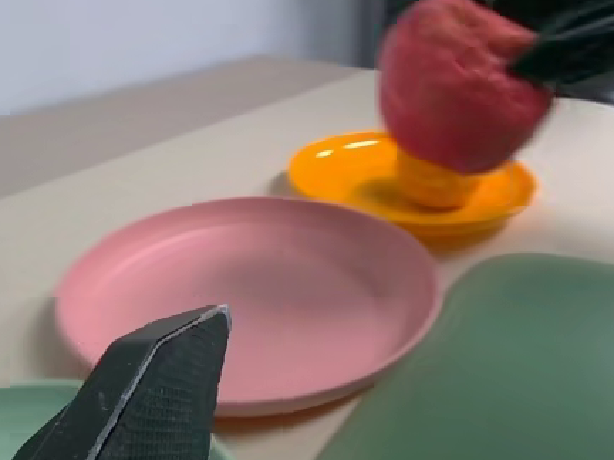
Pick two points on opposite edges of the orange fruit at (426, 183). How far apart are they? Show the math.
Physical size ≈ 5.9 cm
Opposite edges: (395, 173), (469, 197)
Size in the image = √((469 - 395)² + (197 - 173)²) = 78 px
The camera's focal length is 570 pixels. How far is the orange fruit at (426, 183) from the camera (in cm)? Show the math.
Depth = focal length · physical size / size in the image = 570 · 5.9 / 78 = 43.1 cm
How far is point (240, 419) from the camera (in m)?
0.24
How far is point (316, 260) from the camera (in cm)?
34.9
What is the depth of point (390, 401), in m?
0.25
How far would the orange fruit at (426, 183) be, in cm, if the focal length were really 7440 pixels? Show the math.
Depth = focal length · physical size / size in the image = 7440 · 5.9 / 78 = 562.8 cm
